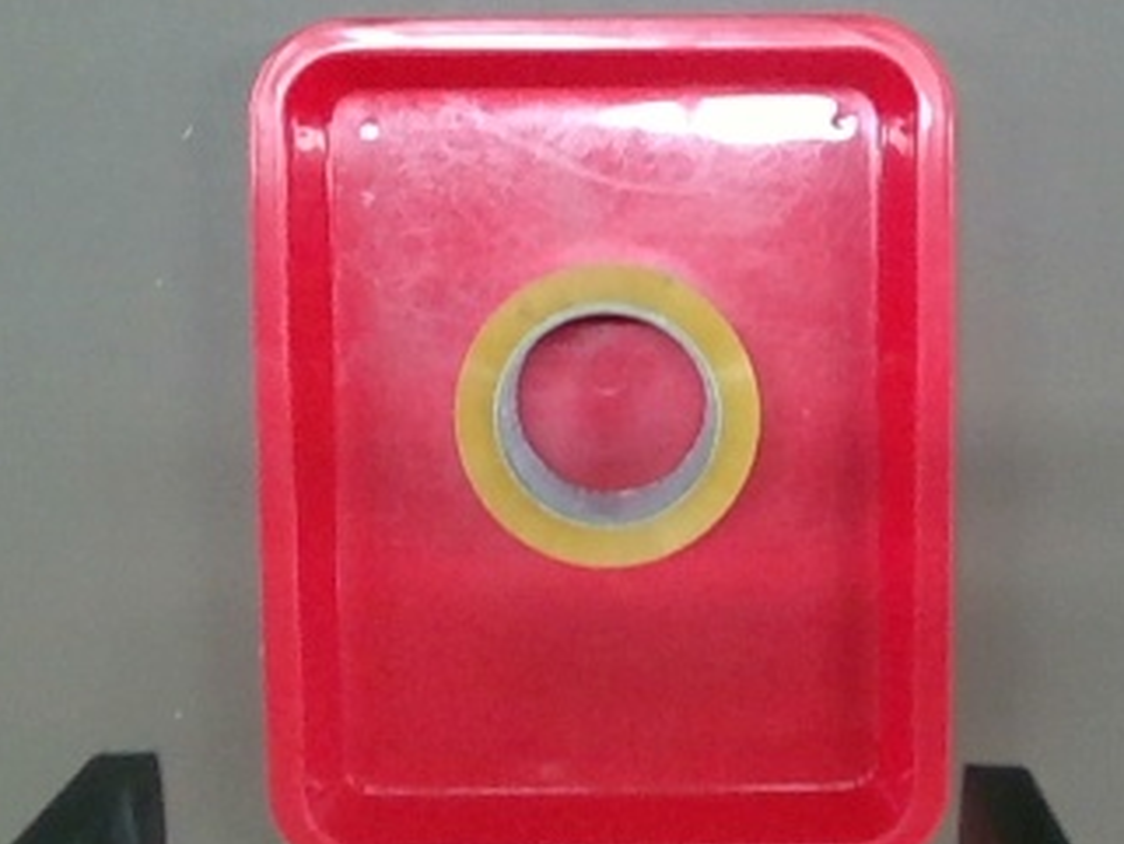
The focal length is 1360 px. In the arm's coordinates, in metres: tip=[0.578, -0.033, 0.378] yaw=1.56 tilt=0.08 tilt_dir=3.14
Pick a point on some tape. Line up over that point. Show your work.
Tape: pixel (607, 414)
Spot straight below the gripper: (629, 421)
Error right in the image ≈ -0.009 m
Error up in the image ≈ 0.003 m
Image right, in the arm's axes = (cos(yaw), sin(yaw)) = (cos(1.56), sin(1.56)) = (0.011, 1.000)
Image up, in the arm's axes = (-sin(yaw), cos(yaw)) = (-1.000, 0.011)
Move = error right × image right + error up × image up = -0.009 × (0.011, 1.000) + 0.003 × (-1.000, 0.011) = (-0.003, -0.009) m
New position = tip + move = (0.578, -0.033) + (-0.003, -0.009) = (0.575, -0.042) m
Distance to move = √((-0.003)² + (-0.009)²) = 0.009 m
Lined up already (within 0.02 m)? 0.009 < 0.02, so yes
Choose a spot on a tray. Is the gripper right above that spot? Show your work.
Tray: pixel (379, 681)
Spot straight below the gripper: (629, 421)
Error right in the image ≈ -0.103 m
Error up in the image ≈ -0.105 m
Image right, in the arm's axes = (cos(yaw), sin(yaw)) = (cos(1.56), sin(1.56)) = (0.011, 1.000)
Image up, in the arm's axes = (-sin(yaw), cos(yaw)) = (-1.000, 0.011)
Move = error right × image right + error up × image up = -0.103 × (0.011, 1.000) + (-0.105) × (-1.000, 0.011) = (0.104, -0.104) m
New position = tip + move = (0.578, -0.033) + (0.104, -0.104) = (0.682, -0.137) m
Distance to move = √(0.104² + (-0.104)²) = 0.147 m
Lined up (within 0.02 m)? 0.147 ≥ 0.02, so no
